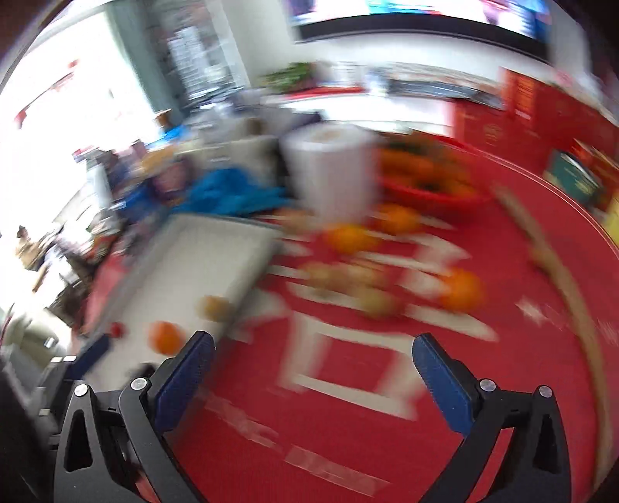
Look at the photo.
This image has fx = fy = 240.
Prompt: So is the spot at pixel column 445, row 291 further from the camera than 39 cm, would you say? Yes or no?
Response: no

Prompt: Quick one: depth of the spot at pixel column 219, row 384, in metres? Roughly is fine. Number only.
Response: 0.18

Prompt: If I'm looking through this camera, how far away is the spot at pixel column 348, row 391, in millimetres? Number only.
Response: 157

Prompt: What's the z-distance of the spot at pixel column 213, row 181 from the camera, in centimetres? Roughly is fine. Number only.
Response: 31

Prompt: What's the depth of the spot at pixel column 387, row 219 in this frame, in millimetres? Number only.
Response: 230

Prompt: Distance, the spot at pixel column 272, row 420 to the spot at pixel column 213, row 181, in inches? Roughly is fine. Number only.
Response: 12

